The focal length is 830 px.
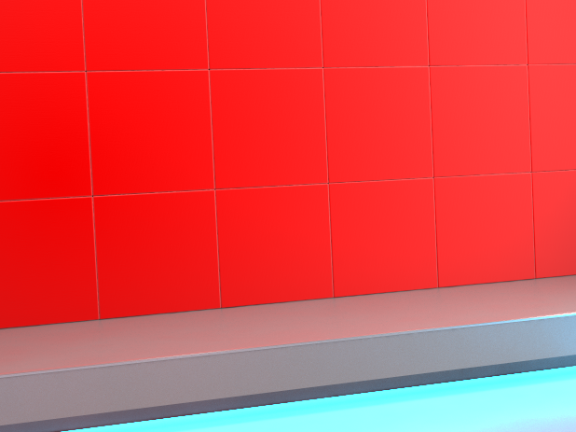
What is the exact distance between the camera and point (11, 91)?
3.21 m

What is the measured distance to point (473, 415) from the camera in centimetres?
271

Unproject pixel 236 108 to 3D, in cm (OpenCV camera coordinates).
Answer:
(-22, -45, 346)

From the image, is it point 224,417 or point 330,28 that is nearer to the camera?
point 224,417

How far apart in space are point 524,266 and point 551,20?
1.16 m

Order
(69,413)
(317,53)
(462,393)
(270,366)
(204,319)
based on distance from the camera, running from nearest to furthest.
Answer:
(69,413), (270,366), (462,393), (204,319), (317,53)

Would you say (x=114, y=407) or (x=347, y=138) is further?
(x=347, y=138)

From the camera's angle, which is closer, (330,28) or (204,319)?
(204,319)

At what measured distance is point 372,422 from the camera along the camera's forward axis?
2687mm

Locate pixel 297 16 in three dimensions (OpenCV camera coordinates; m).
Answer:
(0.04, -0.85, 3.51)

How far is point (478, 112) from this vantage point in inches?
148

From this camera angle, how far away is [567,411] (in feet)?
8.86

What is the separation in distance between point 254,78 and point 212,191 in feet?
1.67

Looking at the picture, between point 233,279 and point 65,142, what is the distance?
89 cm

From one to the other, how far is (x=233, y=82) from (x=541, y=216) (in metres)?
1.59

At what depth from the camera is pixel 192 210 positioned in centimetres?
343

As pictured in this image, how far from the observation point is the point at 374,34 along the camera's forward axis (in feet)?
11.8

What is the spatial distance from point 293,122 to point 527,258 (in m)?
1.29

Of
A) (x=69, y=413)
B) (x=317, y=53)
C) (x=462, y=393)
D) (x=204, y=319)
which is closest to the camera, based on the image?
(x=69, y=413)

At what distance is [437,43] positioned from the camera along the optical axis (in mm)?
3696

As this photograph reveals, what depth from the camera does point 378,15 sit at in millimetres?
3613

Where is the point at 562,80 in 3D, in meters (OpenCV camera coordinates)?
(1.29, -0.64, 3.88)

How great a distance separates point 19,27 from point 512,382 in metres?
2.32
